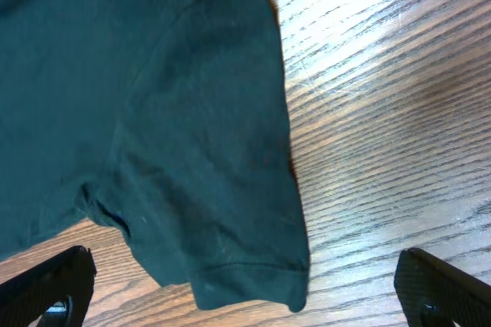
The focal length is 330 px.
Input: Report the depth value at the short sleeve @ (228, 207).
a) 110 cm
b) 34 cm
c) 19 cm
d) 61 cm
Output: c
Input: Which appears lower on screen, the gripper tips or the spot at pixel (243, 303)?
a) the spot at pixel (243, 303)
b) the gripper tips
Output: a
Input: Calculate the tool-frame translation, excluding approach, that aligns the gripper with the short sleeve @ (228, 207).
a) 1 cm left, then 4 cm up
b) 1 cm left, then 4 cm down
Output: b
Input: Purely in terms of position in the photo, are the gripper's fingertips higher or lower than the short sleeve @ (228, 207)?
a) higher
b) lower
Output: b
